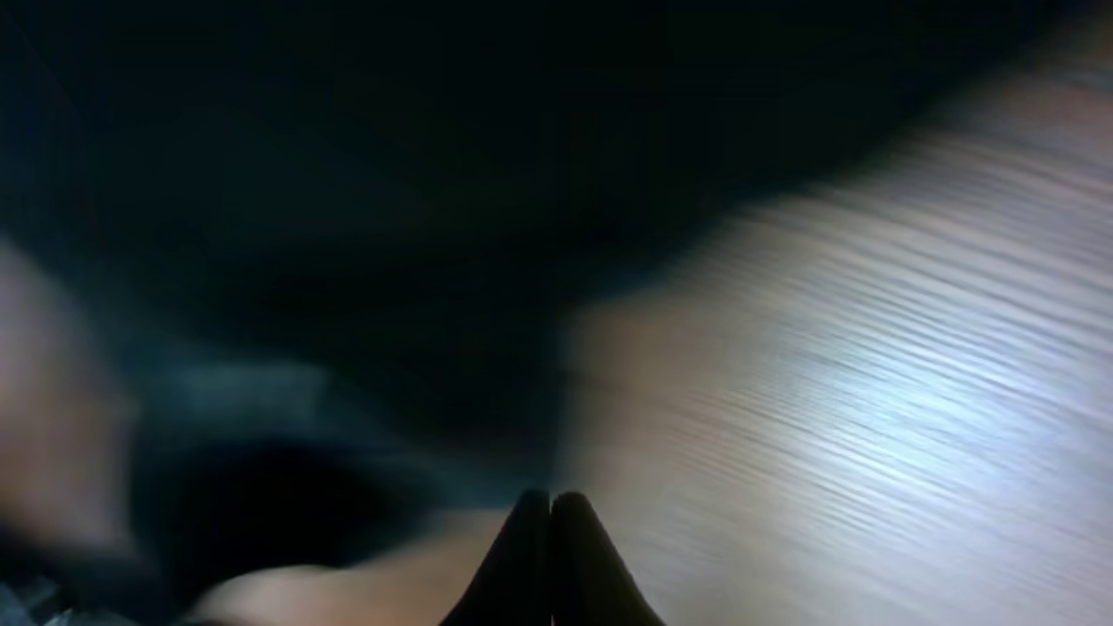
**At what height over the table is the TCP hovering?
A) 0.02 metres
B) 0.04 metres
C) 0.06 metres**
B) 0.04 metres

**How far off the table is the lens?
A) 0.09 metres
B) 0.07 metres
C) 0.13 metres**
A) 0.09 metres

